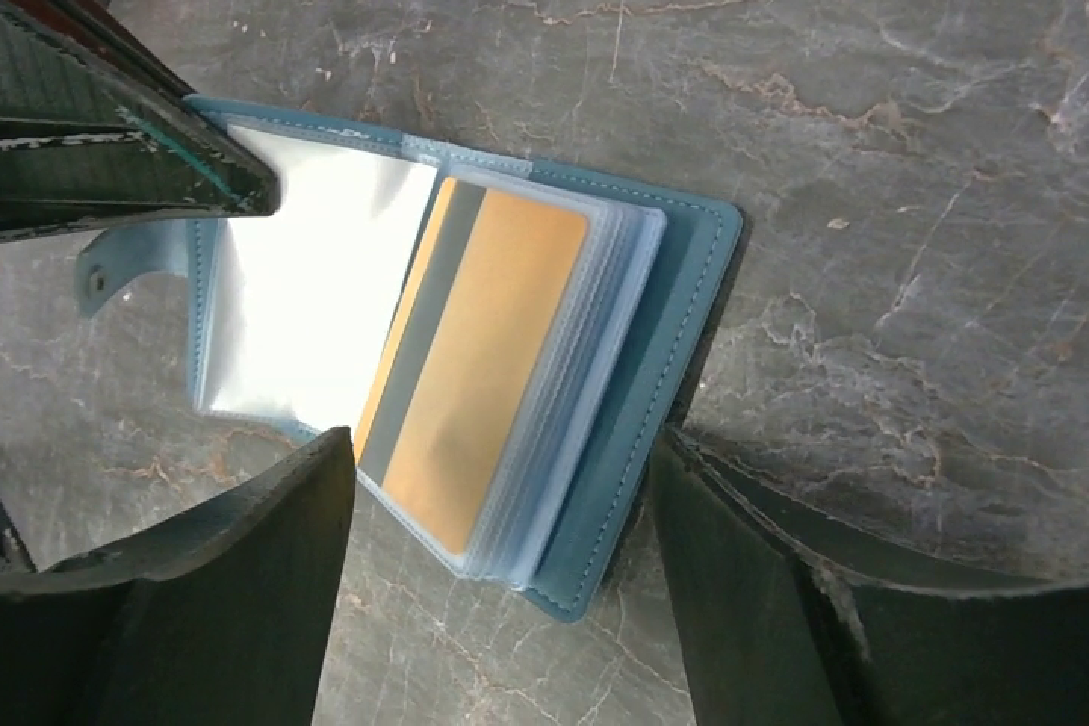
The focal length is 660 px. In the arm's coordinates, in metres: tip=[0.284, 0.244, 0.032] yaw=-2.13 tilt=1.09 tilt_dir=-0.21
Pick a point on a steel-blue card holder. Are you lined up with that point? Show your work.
Steel-blue card holder: at (165, 245)
Spot straight below the gripper: (512, 438)
Gap right in the picture: about -0.109 m
Gap up in the picture: about 0.057 m
Picture right, in the arm's axes = (cos(yaw), sin(yaw)) = (cos(-2.13), sin(-2.13)) = (-0.531, -0.848)
Picture up, in the arm's axes = (-sin(yaw), cos(yaw)) = (0.848, -0.531)
Move = gap right * picture right + gap up * picture up = -0.109 * (-0.531, -0.848) + 0.057 * (0.848, -0.531) = (0.106, 0.062) m
Target = tip + move = (0.284, 0.244) + (0.106, 0.062) = (0.390, 0.306) m
Distance to move = sqrt(0.106^2 + 0.062^2) = 0.123 m
Lined up (within 0.02 m)? 0.123 >= 0.02, so no
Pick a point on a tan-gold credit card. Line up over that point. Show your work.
Tan-gold credit card: at (499, 245)
Spot straight below the gripper: (512, 438)
Gap right in the picture: about -0.004 m
Gap up in the picture: about 0.047 m
Picture right, in the arm's axes = (cos(yaw), sin(yaw)) = (cos(-2.13), sin(-2.13)) = (-0.531, -0.848)
Picture up, in the arm's axes = (-sin(yaw), cos(yaw)) = (0.848, -0.531)
Move = gap right * picture right + gap up * picture up = -0.004 * (-0.531, -0.848) + 0.047 * (0.848, -0.531) = (0.042, -0.022) m
Target = tip + move = (0.284, 0.244) + (0.042, -0.022) = (0.326, 0.222) m
Distance to move = sqrt(0.042^2 + (-0.022)^2) = 0.047 m
Already lined up (within 0.02 m)? 0.047 >= 0.02, so no
